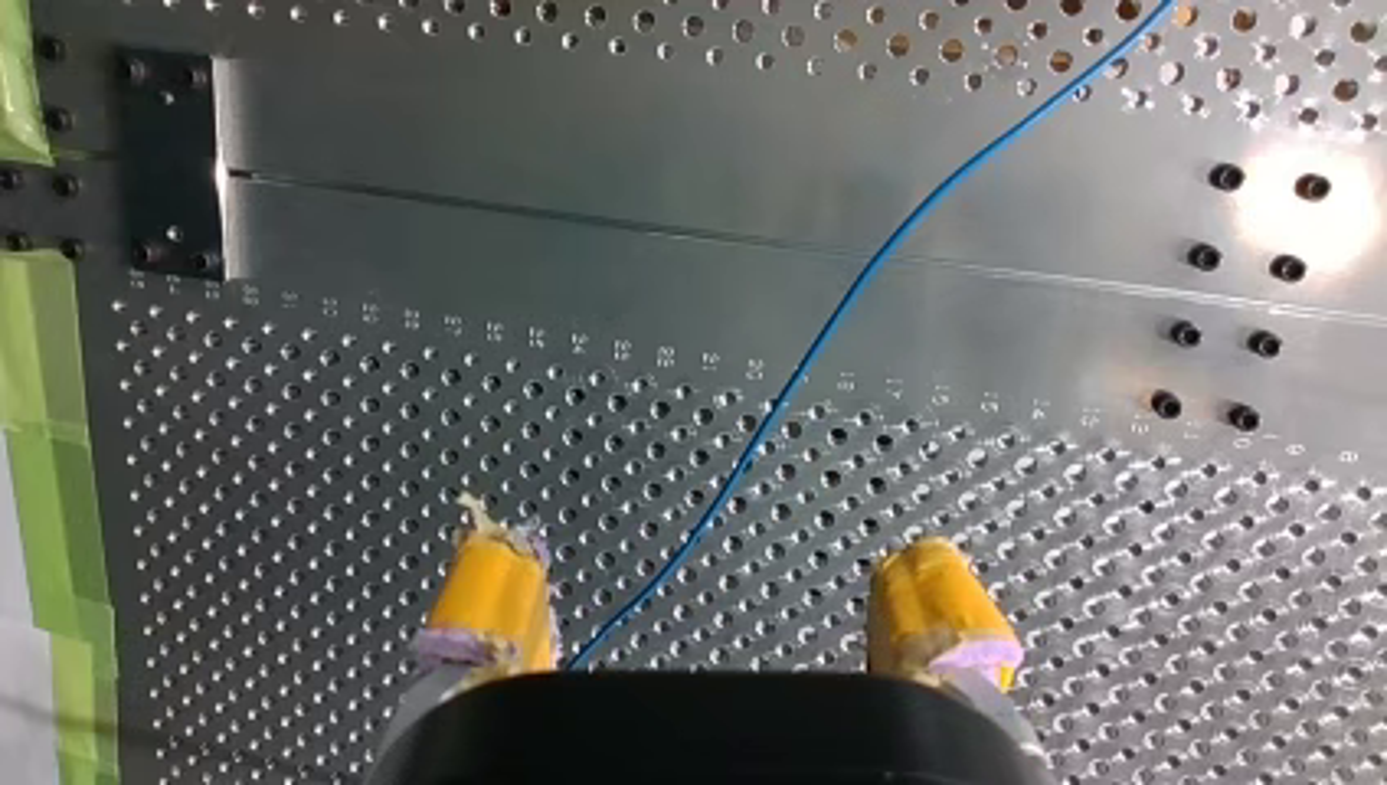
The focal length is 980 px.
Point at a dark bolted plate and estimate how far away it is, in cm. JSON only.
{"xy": [175, 161], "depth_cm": 44.4}
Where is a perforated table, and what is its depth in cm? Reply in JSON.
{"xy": [407, 426], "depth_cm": 46.8}
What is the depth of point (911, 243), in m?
0.40
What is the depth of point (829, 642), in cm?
46.2
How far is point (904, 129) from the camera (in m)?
0.39
